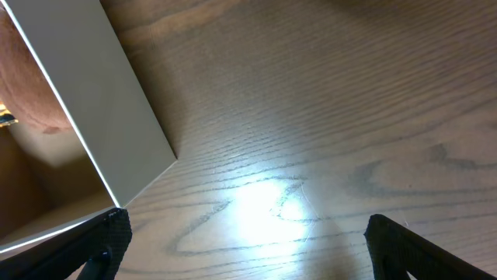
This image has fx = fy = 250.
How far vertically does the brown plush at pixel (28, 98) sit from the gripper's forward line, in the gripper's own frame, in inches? up by 0.8 inches
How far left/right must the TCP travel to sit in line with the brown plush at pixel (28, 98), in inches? left by 6.7 inches
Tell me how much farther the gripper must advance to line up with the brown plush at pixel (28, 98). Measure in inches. about 4.6 inches
